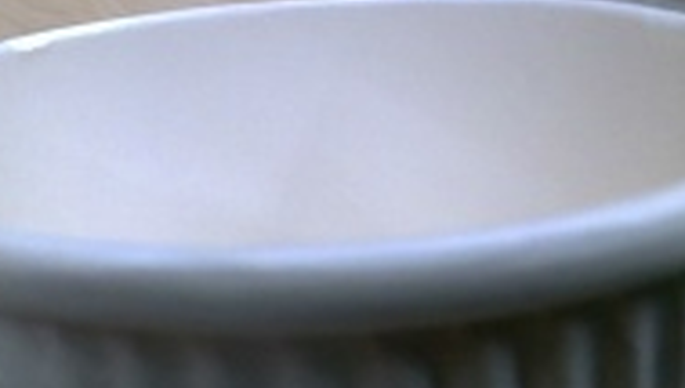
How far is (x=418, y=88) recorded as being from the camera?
0.108 metres

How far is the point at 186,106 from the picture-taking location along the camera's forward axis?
0.107 metres

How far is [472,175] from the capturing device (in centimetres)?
10.5

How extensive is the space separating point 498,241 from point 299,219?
71mm

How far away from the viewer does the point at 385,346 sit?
44 millimetres

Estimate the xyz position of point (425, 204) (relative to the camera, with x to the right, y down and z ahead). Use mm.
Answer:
(11, 1, 110)

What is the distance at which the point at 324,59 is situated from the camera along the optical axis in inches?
4.42

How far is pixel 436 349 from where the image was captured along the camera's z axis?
0.150 feet

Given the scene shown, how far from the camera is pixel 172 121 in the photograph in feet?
0.347

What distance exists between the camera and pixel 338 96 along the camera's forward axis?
11.3 centimetres

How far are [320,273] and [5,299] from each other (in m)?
0.018

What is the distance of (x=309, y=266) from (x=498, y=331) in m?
0.012

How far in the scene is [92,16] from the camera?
314mm

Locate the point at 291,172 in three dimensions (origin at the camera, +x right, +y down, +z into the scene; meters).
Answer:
(-0.008, -0.003, 0.115)

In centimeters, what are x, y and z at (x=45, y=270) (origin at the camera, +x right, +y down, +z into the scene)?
(-1.6, 0.4, 4.1)
